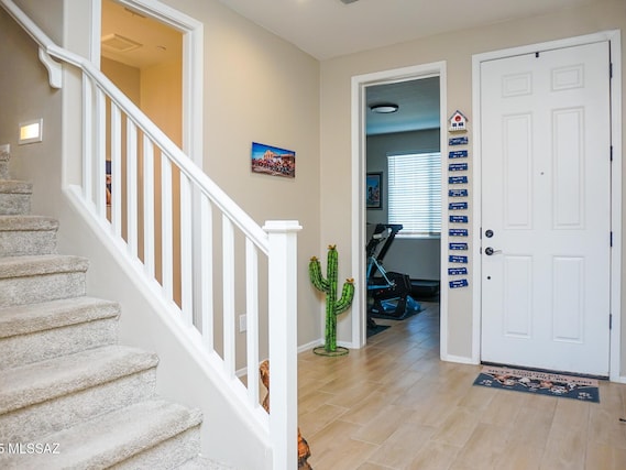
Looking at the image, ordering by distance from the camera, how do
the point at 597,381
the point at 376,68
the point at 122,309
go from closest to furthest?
the point at 122,309
the point at 597,381
the point at 376,68

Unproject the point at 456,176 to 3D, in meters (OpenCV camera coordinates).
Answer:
(1.19, -0.48, 3.76)

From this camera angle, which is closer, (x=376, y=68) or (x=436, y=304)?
(x=376, y=68)

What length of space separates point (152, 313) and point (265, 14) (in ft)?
8.50

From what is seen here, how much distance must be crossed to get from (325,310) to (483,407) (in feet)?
6.04

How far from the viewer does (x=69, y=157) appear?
90.0 inches

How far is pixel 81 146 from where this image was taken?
7.62 feet

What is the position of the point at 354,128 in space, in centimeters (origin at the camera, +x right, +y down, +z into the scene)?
(39, -100, 427)

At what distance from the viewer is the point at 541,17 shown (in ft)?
11.4

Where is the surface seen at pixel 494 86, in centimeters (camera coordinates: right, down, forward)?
(145, -119, 363)

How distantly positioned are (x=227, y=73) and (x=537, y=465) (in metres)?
3.08

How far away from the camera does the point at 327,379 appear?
11.1ft

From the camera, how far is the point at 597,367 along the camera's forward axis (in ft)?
10.8

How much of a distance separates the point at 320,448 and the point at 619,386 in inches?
88.9

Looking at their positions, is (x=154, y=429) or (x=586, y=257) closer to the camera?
(x=154, y=429)

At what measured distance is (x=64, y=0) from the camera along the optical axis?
7.56ft

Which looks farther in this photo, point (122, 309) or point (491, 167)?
point (491, 167)

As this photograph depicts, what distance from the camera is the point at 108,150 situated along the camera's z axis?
4.50 metres

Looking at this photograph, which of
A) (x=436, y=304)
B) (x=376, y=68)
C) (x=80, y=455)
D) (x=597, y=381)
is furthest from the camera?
(x=436, y=304)

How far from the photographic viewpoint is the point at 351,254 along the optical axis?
429 cm

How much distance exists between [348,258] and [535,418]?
211 centimetres

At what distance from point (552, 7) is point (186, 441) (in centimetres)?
373

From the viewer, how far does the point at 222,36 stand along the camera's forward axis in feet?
10.9
